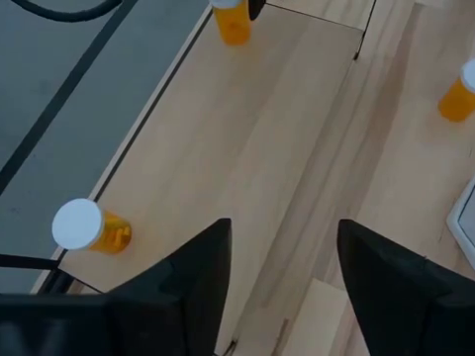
Input: Is the white cap seen at 77,222 sitting left or right of the bottle seen at 232,19 in the photo?
Output: Left
Input: With respect to the image's vertical axis, is the white cap seen at 77,222 displaced down or up from the bottle seen at 232,19?
Output: Down
